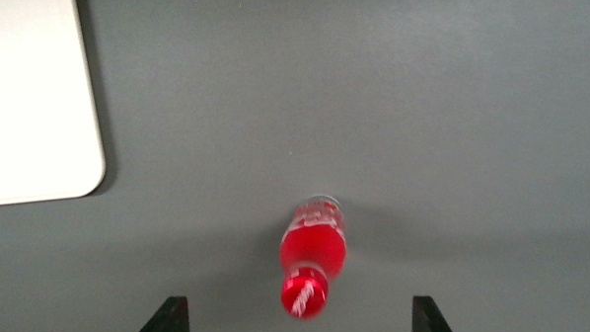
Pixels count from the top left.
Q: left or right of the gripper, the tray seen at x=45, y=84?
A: Left
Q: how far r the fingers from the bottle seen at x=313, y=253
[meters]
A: Approximately 0.106 meters
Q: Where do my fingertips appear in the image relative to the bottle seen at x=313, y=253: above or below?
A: Below
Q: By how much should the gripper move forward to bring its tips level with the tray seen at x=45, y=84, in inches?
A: Approximately 9.8 inches
